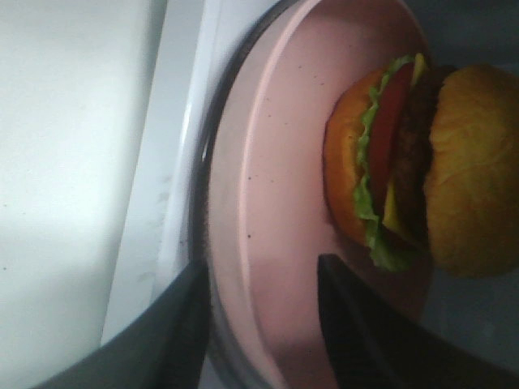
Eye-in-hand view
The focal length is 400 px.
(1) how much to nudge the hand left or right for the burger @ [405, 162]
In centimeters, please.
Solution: 6.7 right
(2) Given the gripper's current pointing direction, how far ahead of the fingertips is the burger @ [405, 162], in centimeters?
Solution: 7.2
